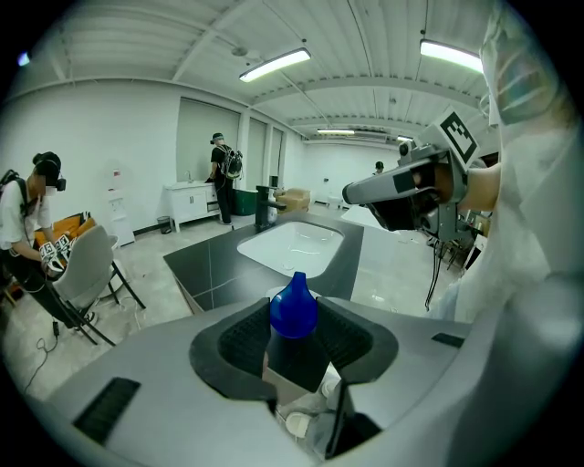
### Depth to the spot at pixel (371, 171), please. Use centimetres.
The camera is 426.5 centimetres from the spot at pixel (371, 171).

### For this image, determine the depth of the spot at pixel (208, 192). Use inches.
The spot at pixel (208, 192) sits about 93.7 inches away.

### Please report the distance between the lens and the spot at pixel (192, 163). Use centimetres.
233.3 centimetres, roughly.

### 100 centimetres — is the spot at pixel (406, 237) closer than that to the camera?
no

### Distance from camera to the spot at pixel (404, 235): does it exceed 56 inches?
yes

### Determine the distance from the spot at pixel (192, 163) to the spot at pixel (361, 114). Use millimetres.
roughly 4447 millimetres

